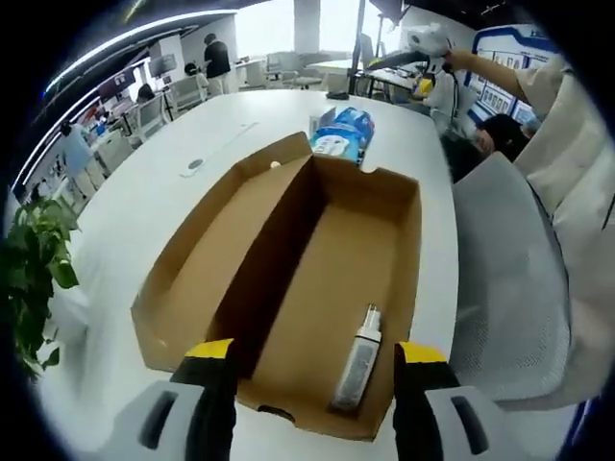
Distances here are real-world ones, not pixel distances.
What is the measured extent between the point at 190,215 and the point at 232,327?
0.618ft

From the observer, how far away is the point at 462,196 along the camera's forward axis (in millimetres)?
347

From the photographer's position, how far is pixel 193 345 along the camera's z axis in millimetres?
135

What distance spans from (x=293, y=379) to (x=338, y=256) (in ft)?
0.547

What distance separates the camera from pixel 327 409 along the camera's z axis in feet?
0.529

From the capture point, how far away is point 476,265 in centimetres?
27.0

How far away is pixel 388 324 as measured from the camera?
0.656 feet

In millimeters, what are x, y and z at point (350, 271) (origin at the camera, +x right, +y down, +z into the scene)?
(43, 27, 262)

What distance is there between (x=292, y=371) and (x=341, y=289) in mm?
116

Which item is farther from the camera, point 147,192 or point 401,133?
point 401,133

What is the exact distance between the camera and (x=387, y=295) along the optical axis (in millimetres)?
242

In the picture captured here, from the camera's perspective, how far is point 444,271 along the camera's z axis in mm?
265

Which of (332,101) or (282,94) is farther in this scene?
(282,94)

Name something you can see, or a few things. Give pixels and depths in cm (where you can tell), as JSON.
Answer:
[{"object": "grey chair", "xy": [509, 279]}, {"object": "white table", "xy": [173, 182], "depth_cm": 37.5}, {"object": "slim spray bottle", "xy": [357, 363], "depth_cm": 17.8}]

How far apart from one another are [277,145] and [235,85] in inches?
160.09

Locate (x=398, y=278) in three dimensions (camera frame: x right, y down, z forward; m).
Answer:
(0.097, 0.033, 0.229)

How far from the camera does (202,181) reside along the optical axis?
368mm

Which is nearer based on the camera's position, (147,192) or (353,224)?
(353,224)
